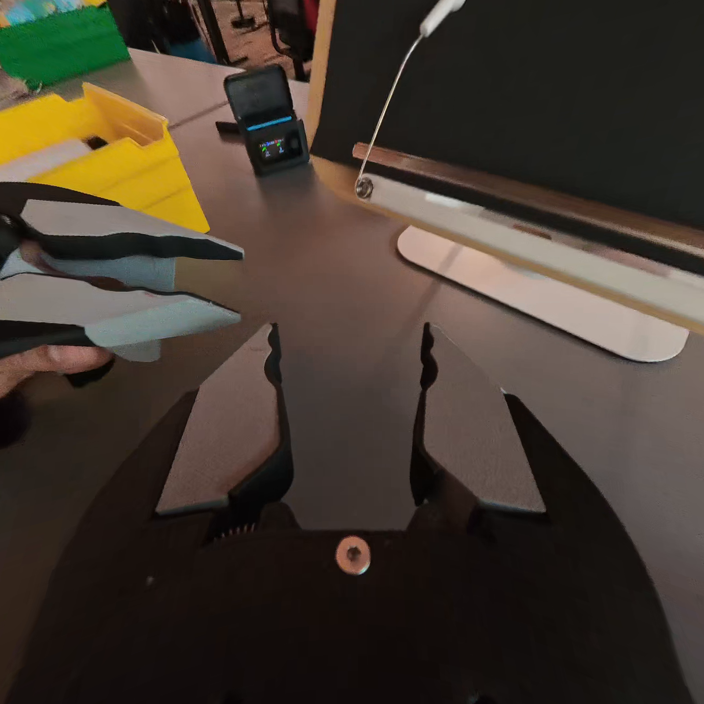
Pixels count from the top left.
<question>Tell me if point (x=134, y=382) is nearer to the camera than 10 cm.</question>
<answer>no</answer>
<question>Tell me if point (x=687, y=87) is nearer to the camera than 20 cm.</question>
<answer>yes</answer>
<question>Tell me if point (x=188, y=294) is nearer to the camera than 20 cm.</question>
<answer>yes</answer>
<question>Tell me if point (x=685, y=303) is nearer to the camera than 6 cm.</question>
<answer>no</answer>
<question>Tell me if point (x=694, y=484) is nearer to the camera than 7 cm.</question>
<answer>no</answer>
